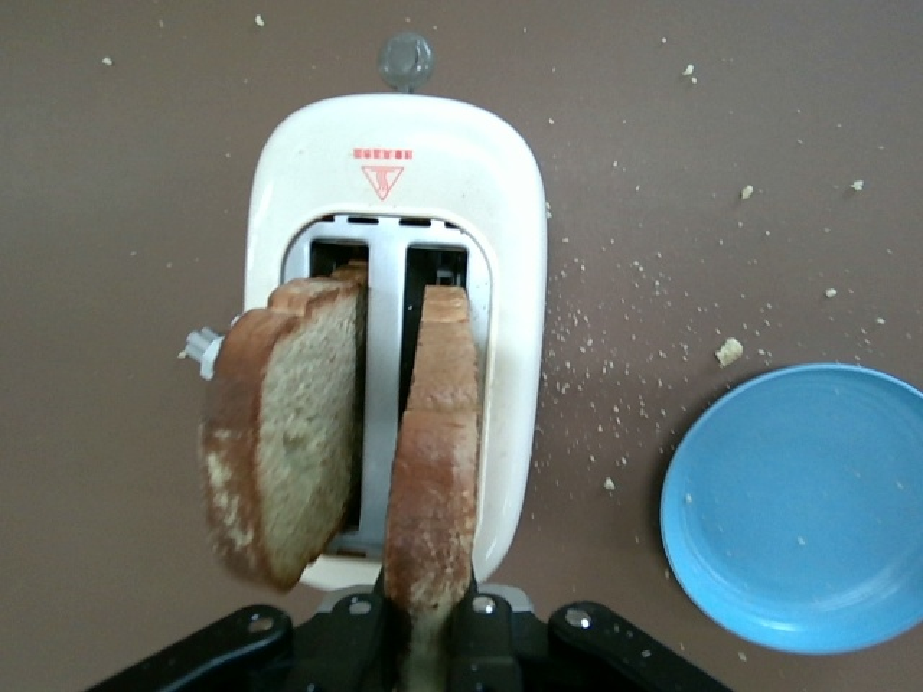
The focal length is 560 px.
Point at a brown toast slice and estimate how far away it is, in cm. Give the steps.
Position in the image: (433, 462)
Opposite edges: (391, 486), (477, 492)
Span in the image = √((477 - 391)² + (492 - 486)²) = 86 px
Physical span ≈ 1.7 cm
Distance from the camera = focal length × physical span / span in the image = 560 × 1.7 / 86 = 11.1 cm
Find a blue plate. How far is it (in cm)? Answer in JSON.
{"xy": [806, 505], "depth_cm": 38.1}
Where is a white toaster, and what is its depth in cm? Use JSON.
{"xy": [398, 159], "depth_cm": 22.1}
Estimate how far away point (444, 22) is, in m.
0.37
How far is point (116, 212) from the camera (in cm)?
40.4
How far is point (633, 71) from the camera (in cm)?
35.9
